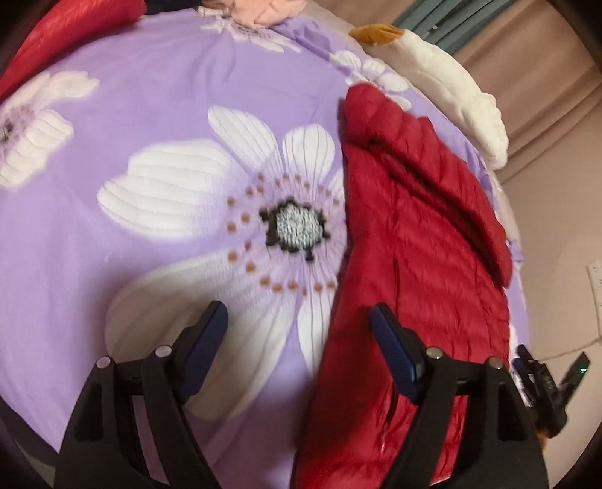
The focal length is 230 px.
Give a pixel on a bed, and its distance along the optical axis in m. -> (150, 113), 0.14 m
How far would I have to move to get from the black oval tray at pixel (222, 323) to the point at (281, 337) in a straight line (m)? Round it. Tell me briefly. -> This photo doesn't show any black oval tray.
